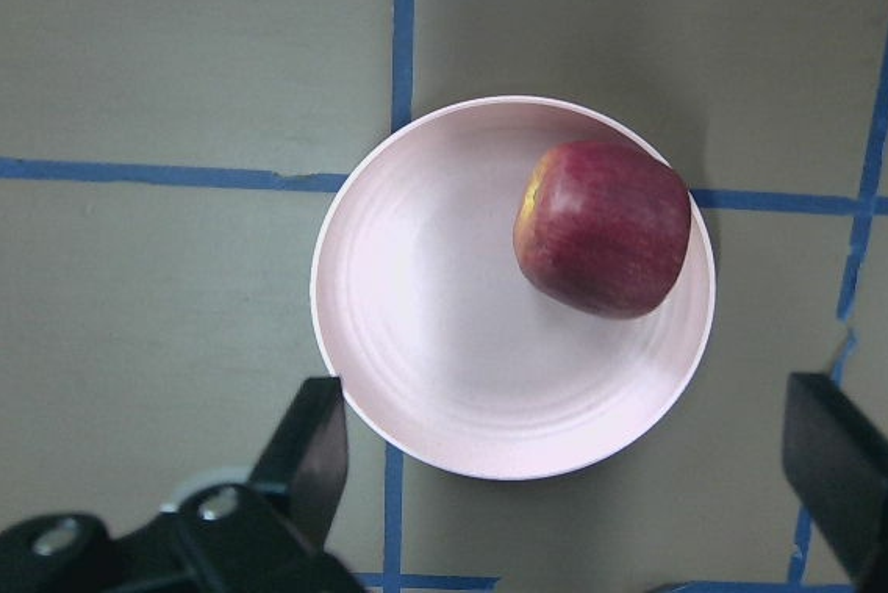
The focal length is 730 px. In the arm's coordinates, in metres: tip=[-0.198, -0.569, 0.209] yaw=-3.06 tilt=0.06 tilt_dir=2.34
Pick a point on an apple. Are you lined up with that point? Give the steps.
Apple: pixel (602, 224)
Spot straight below the gripper: (530, 212)
Gap right in the picture: about 0.028 m
Gap up in the picture: about -0.001 m
Picture right, in the arm's axes = (cos(yaw), sin(yaw)) = (cos(-3.06), sin(-3.06)) = (-0.997, -0.082)
Picture up, in the arm's axes = (-sin(yaw), cos(yaw)) = (0.082, -0.997)
Move = gap right * picture right + gap up * picture up = 0.028 * (-0.997, -0.082) + (-0.001) * (0.082, -0.997) = (-0.028, -0.001) m
New position = tip + move = (-0.198, -0.569) + (-0.028, -0.001) = (-0.226, -0.570) m
Distance to move = sqrt((-0.028)^2 + (-0.001)^2) = 0.028 m
Lined up (within 0.02 m)? 0.028 >= 0.02, so no
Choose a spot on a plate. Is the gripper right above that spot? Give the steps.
Plate: pixel (491, 380)
Spot straight below the gripper: (530, 212)
Gap right in the picture: about -0.020 m
Gap up in the picture: about -0.107 m
Picture right, in the arm's axes = (cos(yaw), sin(yaw)) = (cos(-3.06), sin(-3.06)) = (-0.997, -0.082)
Picture up, in the arm's axes = (-sin(yaw), cos(yaw)) = (0.082, -0.997)
Move = gap right * picture right + gap up * picture up = -0.020 * (-0.997, -0.082) + (-0.107) * (0.082, -0.997) = (0.011, 0.108) m
New position = tip + move = (-0.198, -0.569) + (0.011, 0.108) = (-0.187, -0.461) m
Distance to move = sqrt(0.011^2 + 0.108^2) = 0.109 m
Lined up (within 0.02 m)? 0.109 >= 0.02, so no
